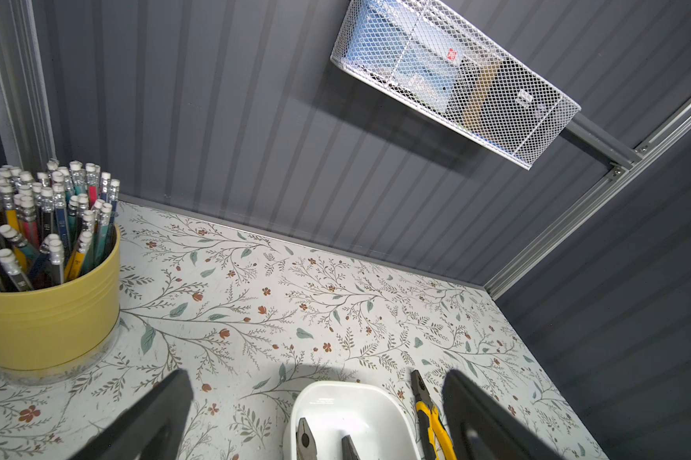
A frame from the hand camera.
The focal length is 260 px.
In which direction and by how much should the end effector translate sideways to align with the yellow pencil cup? Answer in mm. Left by 234 millimeters
